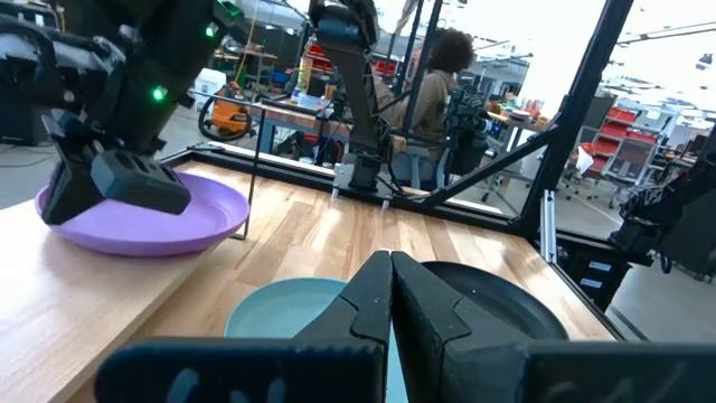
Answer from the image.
| pixel (45, 354) behind pixel (435, 331) (depth) | 6.5 in. |
| blue-green plate pixel | (280, 319) |
